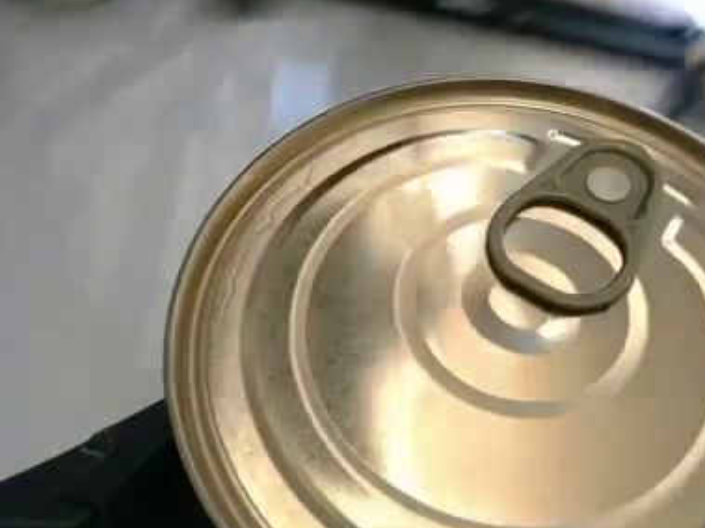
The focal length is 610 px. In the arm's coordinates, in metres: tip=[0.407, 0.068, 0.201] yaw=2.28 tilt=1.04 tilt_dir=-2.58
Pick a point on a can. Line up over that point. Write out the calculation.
Can: pixel (518, 413)
Spot straight below the gripper: (503, 389)
Gap right in the picture ≈ -0.010 m, after correcting for the viewing angle (in raw pixels, the point is right of the landing spot)
Gap up in the picture ≈ -0.022 m
Picture right, in the arm's axes = (cos(yaw), sin(yaw)) = (cos(2.28), sin(2.28)) = (-0.651, 0.759)
Picture up, in the arm's axes = (-sin(yaw), cos(yaw)) = (-0.759, -0.651)
Move = gap right * picture right + gap up * picture up = -0.010 * (-0.651, 0.759) + (-0.022) * (-0.759, -0.651) = (0.023, 0.007) m
New position = tip + move = (0.407, 0.068) + (0.023, 0.007) = (0.430, 0.075) m
Length of the move = sqrt(0.023^2 + 0.007^2) = 0.024 m
Lined up before moving (within 0.02 m)? 0.024 >= 0.02, so no
